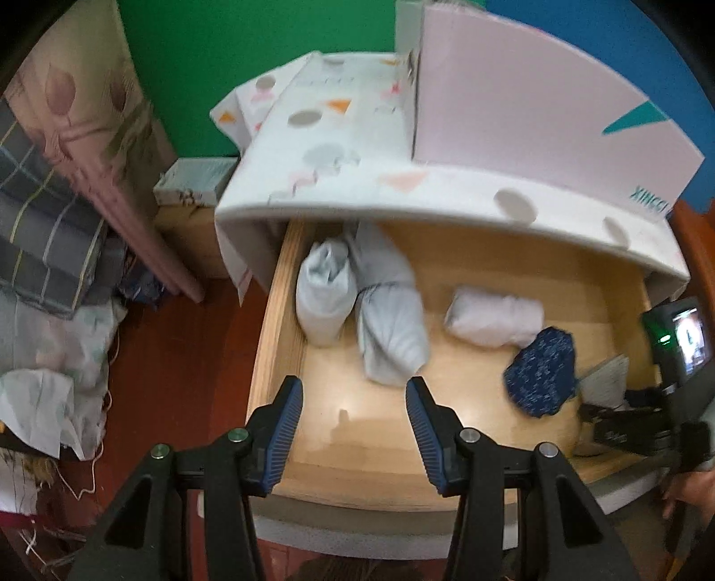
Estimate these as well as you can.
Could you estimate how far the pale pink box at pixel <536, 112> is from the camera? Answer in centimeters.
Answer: 10.8 centimeters
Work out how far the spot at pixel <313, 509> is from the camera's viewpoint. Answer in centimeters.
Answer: 13.6 centimeters
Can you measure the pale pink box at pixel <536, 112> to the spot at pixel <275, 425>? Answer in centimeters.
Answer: 21.4 centimeters
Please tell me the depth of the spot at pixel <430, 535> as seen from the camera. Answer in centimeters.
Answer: 10.3 centimeters
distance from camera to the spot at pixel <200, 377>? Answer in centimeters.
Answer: 57.4 centimeters
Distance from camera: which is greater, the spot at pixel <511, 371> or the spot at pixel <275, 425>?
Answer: the spot at pixel <511, 371>
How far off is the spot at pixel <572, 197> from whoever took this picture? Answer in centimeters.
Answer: 15.3 centimeters
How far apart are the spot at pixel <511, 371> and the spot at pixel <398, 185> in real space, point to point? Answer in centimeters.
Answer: 20.0 centimeters
